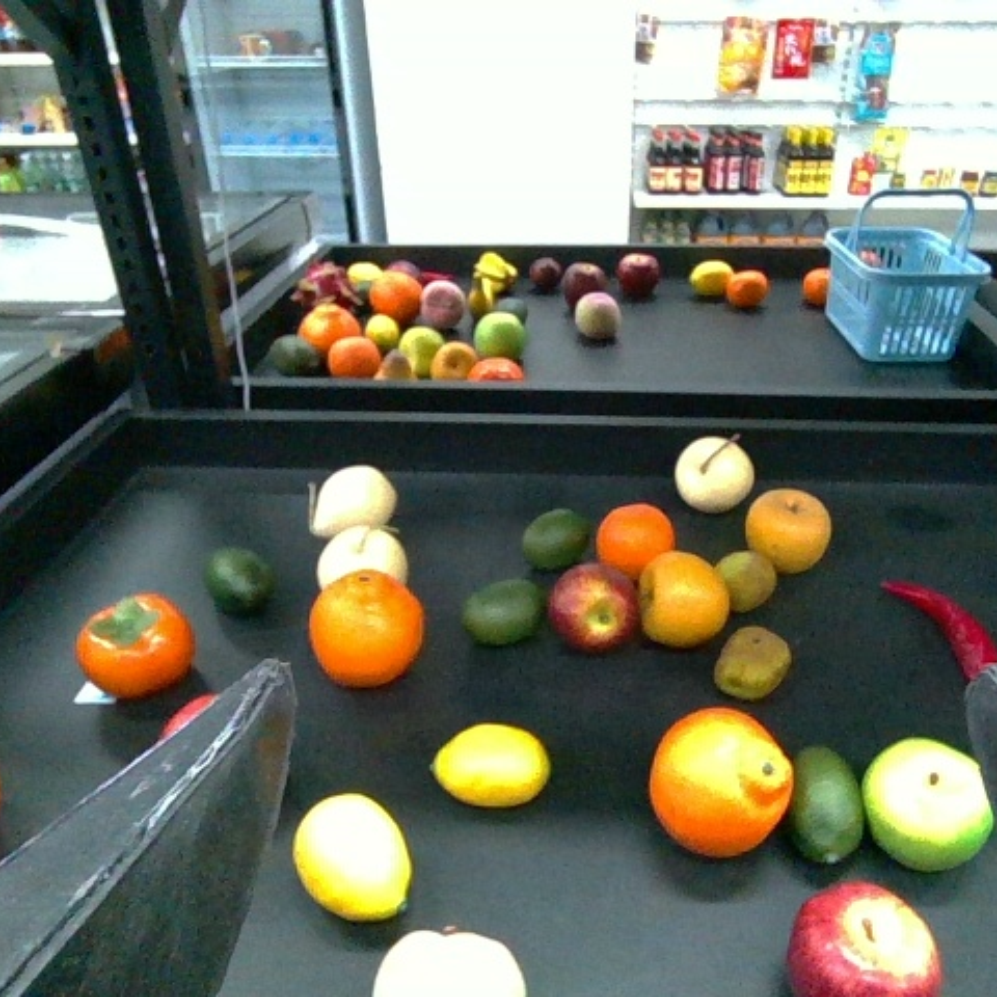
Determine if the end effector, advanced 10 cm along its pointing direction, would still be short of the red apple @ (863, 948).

yes

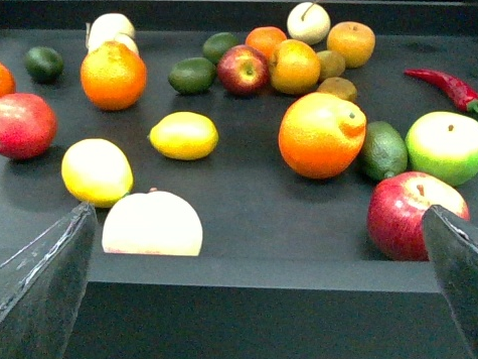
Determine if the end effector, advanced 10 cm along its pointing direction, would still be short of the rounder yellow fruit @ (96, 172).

yes

